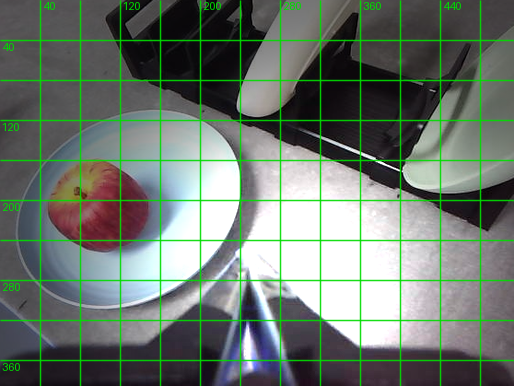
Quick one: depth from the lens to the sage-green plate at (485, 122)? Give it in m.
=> Estimated at 0.335 m.
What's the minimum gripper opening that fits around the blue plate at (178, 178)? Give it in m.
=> About 0.197 m.
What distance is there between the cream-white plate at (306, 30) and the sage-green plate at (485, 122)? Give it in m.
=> I get 0.176 m.
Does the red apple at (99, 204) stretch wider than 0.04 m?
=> yep
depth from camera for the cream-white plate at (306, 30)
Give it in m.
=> 0.266 m from the camera.
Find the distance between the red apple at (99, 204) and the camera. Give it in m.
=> 0.310 m or so.
